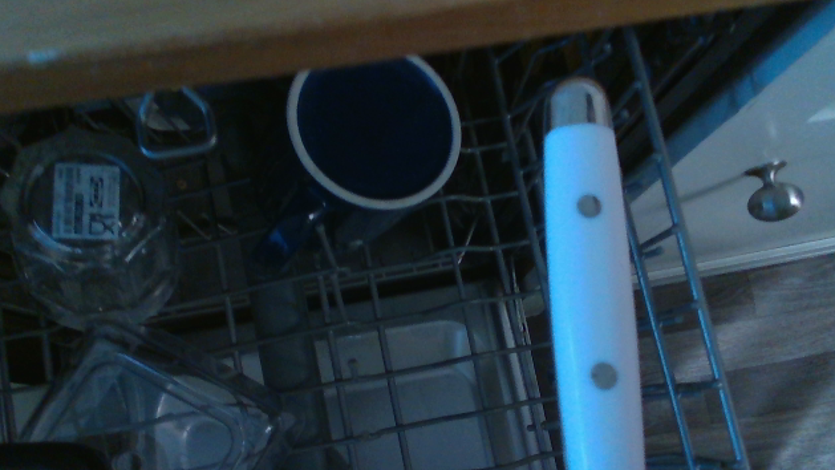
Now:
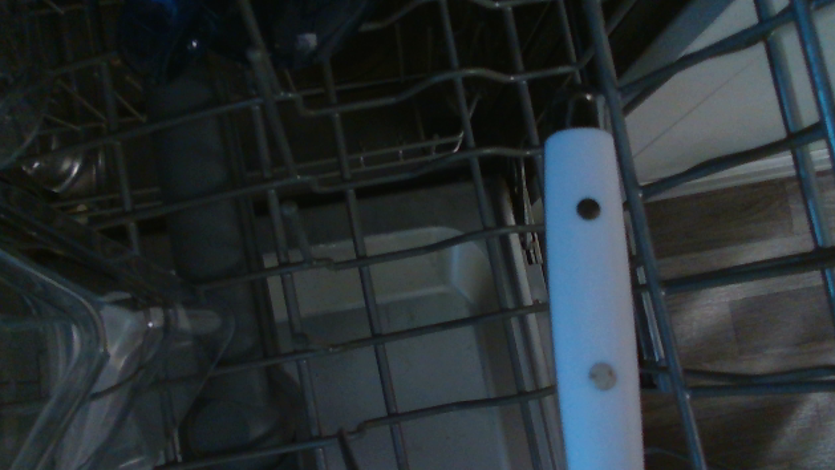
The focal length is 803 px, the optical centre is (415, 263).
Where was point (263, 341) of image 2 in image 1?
[322, 430]
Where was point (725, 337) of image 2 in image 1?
[697, 409]
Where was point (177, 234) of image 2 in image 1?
[266, 358]
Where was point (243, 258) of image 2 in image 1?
[309, 373]
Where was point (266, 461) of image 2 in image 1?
out of view
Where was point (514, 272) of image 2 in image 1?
[501, 361]
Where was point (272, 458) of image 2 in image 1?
out of view
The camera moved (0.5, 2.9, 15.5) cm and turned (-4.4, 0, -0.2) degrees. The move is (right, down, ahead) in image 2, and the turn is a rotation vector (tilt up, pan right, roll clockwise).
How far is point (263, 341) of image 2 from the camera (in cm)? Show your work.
Match in image 1: (322, 430)
Lens distortion: small
With the camera's turn undone = (322, 430) rotated by (4.4, 0, 0.2) degrees = (323, 366)
Shift in x = 323 - 263 = 60 px
Pixels from centre = 323 - 415 = -92 px
Depth = (focal length * move right - pixels from centre * move ahead) / shift = (803 * 0.5 - (-92) * 15.5) / 60 = (401.5 - (-1426)) / 60 = 1827.5 / 60 = 30.5 cm
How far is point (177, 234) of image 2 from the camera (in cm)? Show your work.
Match in image 1: (266, 358)
Lens distortion: small
With the camera's turn undone = (266, 358) rotated by (4.4, 0, 0.2) degrees = (267, 295)
Shift in x = 267 - 177 = 90 px
Pixels from centre = 267 - 415 = -148 px
Depth = (focal length * move right - pixels from centre * move ahead) / shift = (803 * 0.5 - (-148) * 15.5) / 90 = (401.5 - (-2294)) / 90 = 2695.5 / 90 = 29.9 cm
